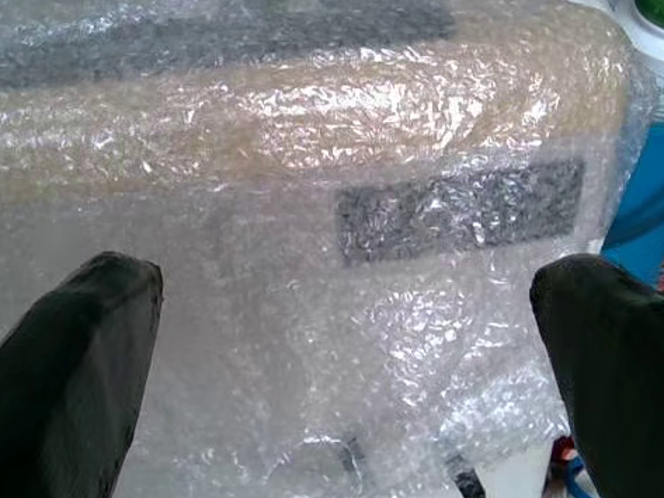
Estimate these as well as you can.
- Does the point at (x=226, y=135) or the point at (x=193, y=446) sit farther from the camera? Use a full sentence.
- In this photo, of the point at (x=226, y=135) and the point at (x=193, y=446), the more distant one is the point at (x=193, y=446).
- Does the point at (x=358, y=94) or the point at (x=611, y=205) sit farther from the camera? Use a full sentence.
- In this photo, of the point at (x=358, y=94) and the point at (x=611, y=205), the more distant one is the point at (x=611, y=205).
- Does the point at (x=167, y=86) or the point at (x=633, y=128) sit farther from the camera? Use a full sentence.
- In this photo, of the point at (x=167, y=86) and the point at (x=633, y=128), the more distant one is the point at (x=633, y=128).
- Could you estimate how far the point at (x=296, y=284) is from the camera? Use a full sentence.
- Seen from the camera, the point at (x=296, y=284) lies at a depth of 0.316 m.
